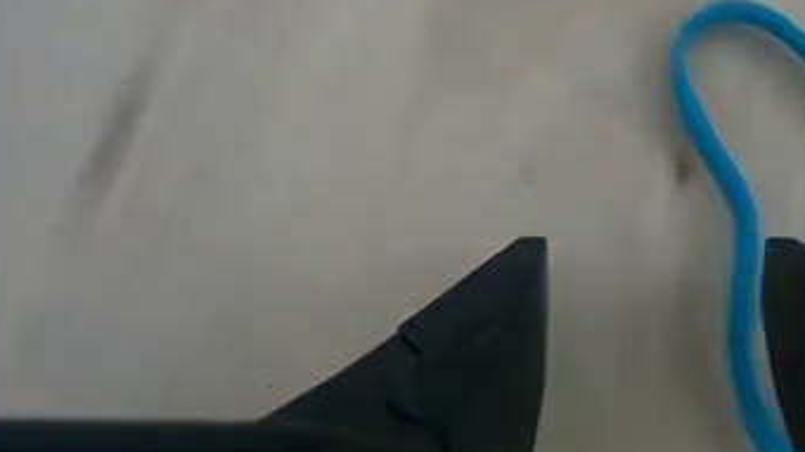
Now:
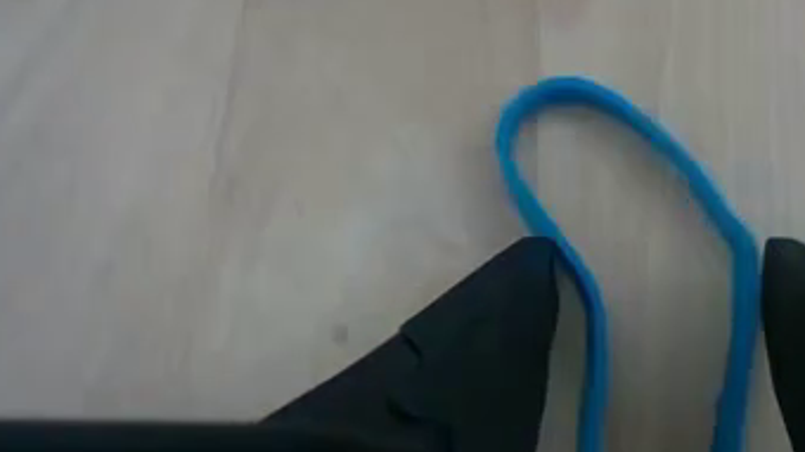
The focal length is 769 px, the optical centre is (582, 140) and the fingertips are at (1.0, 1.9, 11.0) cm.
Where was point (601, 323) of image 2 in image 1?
[751, 221]
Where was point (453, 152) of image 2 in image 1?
[637, 44]
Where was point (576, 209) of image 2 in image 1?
[738, 107]
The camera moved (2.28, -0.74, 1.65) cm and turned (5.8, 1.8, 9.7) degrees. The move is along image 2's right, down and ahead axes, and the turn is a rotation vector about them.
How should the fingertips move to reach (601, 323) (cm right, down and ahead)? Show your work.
In image 1: (751, 221)
Lens distortion: small
Without the rotation = (751, 221) rotated by (-5.8, -1.8, -9.7) degrees = (746, 272)
Disparity in x = 746 - 601 = 145 px
Pixels from centre = 746 - 582 = 164 px
Depth = (focal length * move right - pixels from centre * move ahead) / disparity = (769 * 2.28 - 164 * 1.65) / 145 = (1753.32 - 270.6) / 145 = 1482.72 / 145 = 10.2 cm
Right of the camera = (x - centre x) * depth / focal length = (601 - 582) * 10.2 / 769 = 0.3 cm
Down from the camera = (y - centre y) * depth / focal length = (323 - 140) * 10.2 / 769 = 2.4 cm
From the fingertips = (right, down, depth) - fingertips = (0.3, 2.4, 10.2) - (1.0, 1.9, 11.0) = (-0.7, 0.5, -0.8) cm
Between the fingers? yes
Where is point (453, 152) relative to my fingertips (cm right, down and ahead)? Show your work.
In image 1: (637, 44)
Lens distortion: small
Without the rotation = (637, 44) rotated by (-5.8, -1.8, -9.7) degrees = (602, 116)
Disparity in x = 602 - 453 = 149 px
Pixels from centre = 602 - 582 = 20 px
Depth = (focal length * move right - pixels from centre * move ahead) / disparity = (769 * 2.28 - 20 * 1.65) / 149 = (1753.32 - 33) / 149 = 1720.32 / 149 = 11.5 cm
Right of the camera = (x - centre x) * depth / focal length = (453 - 582) * 11.5 / 769 = -1.9 cm
Down from the camera = (y - centre y) * depth / focal length = (152 - 140) * 11.5 / 769 = 0.2 cm
From the fingertips = (right, down, depth) - fingertips = (-1.9, 0.2, 11.5) - (1.0, 1.9, 11.0) = (-2.9, -1.7, 0.5) cm
Between the fingers? maybe
